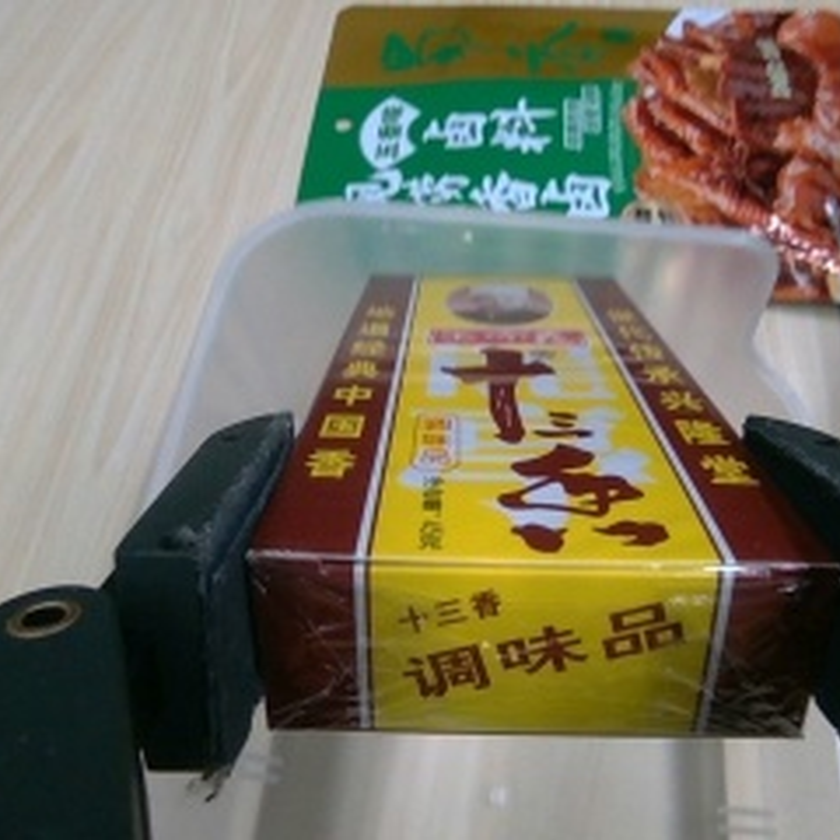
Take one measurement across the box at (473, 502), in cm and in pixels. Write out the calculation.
Real size: about 5.6 cm
Opposite edges: (275, 498), (790, 509)
Size in pixels = sqrt((790 - 275)^2 + (509 - 498)^2) = 515 px
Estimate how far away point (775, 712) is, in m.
0.079
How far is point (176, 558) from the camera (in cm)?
6.5
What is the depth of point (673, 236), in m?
0.175
